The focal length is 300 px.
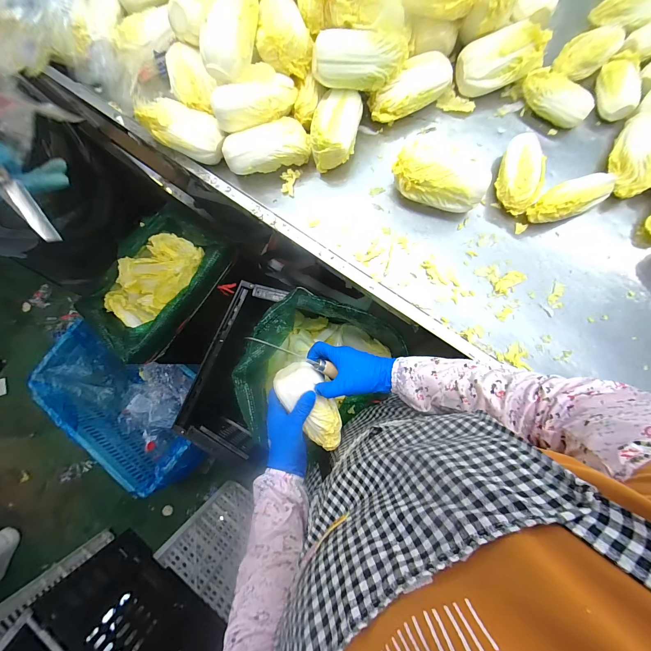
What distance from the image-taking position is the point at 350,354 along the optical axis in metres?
0.433

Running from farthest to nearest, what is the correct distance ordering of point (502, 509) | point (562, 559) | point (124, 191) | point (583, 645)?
point (124, 191) > point (502, 509) > point (562, 559) > point (583, 645)

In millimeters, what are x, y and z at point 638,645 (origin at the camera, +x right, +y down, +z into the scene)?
(124, 127, 118)

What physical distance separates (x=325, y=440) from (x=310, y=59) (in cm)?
59.6

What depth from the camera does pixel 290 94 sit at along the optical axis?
47.4 centimetres

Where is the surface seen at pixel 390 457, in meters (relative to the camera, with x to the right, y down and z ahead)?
(0.060, 0.120, 0.270)

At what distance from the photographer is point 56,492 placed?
1.376m

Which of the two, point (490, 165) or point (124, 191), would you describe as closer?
point (490, 165)

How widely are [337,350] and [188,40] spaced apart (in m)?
0.599

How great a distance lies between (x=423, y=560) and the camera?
0.585ft

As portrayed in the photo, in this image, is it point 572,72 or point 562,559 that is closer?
point 562,559

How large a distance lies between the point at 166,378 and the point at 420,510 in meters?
1.215

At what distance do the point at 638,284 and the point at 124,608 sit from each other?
1065 mm

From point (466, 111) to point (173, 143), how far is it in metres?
0.514

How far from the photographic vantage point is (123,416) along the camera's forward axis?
1178 mm

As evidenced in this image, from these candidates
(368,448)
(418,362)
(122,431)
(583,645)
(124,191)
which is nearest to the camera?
(583,645)

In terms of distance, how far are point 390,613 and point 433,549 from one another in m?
0.042

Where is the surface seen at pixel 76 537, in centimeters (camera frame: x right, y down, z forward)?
(-108.9, 92.7, 129.7)

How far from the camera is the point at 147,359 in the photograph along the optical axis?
79.4cm

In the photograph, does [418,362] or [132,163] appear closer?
[418,362]

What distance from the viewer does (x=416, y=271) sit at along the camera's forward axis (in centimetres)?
50.0

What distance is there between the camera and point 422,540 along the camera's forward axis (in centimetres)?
19.1

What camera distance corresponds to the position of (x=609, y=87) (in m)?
0.486
